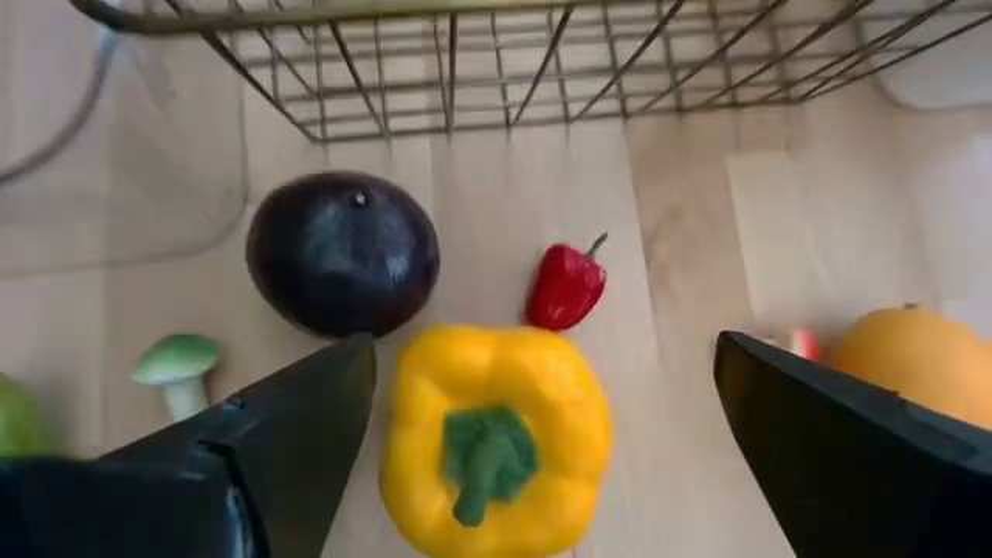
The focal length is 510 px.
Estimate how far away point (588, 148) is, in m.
0.239
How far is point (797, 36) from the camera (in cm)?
25.9
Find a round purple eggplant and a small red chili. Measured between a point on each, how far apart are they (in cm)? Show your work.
Round purple eggplant: at (343, 253), depth ≈ 16.7 cm
Small red chili: at (566, 285), depth ≈ 20.1 cm
Difference in the image plane ≈ 7.9 cm
Depth difference = 20.1 − 16.7 = 3.4 cm
Distance = √(difference in the image plane² + depth difference²) = √(7.9² + 3.4²) = 8.6 cm
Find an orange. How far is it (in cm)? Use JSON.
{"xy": [915, 360], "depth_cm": 18.9}
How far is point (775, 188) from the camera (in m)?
0.243
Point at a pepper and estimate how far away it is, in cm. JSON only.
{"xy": [495, 434], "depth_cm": 14.1}
